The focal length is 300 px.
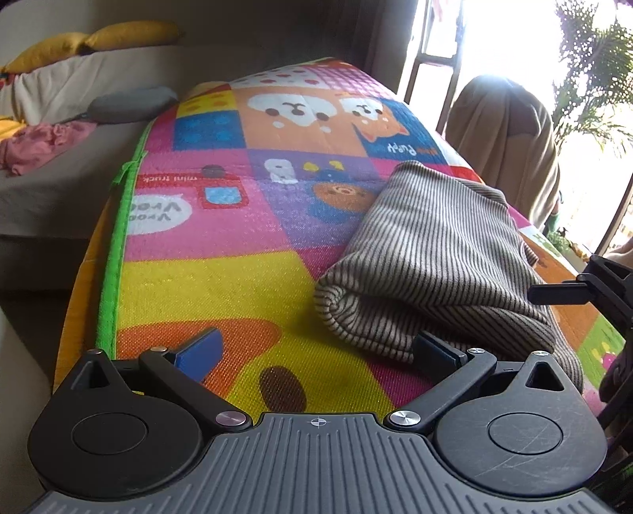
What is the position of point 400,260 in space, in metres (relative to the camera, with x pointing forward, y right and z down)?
(0.179, 0.051, -0.002)

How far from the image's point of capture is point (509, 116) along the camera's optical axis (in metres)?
0.899

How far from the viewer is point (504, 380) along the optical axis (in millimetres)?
80

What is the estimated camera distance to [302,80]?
0.516 m

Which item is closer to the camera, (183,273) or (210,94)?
(183,273)

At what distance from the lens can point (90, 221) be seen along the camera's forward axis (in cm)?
55.5

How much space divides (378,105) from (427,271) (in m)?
0.489

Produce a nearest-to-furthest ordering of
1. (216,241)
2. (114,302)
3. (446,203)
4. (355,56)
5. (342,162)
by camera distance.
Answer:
(114,302) < (216,241) < (446,203) < (342,162) < (355,56)

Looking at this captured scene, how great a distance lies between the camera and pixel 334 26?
902 millimetres

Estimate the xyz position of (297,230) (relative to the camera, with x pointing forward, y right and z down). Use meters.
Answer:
(0.258, -0.017, -0.029)

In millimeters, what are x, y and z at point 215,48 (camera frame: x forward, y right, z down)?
(931, -418, -888)

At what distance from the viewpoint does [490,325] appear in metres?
0.157

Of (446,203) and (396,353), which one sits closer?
(396,353)

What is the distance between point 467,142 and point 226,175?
1093 mm

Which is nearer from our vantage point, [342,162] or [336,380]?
[336,380]

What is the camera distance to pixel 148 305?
0.157m

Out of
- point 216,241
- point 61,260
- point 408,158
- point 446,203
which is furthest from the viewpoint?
point 61,260

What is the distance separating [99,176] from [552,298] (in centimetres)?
80.5

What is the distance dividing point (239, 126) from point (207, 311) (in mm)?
307

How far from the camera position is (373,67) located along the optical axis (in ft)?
2.361

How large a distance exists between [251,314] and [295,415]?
0.115 meters

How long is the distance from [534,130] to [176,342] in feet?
4.160

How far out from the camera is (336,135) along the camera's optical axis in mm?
440
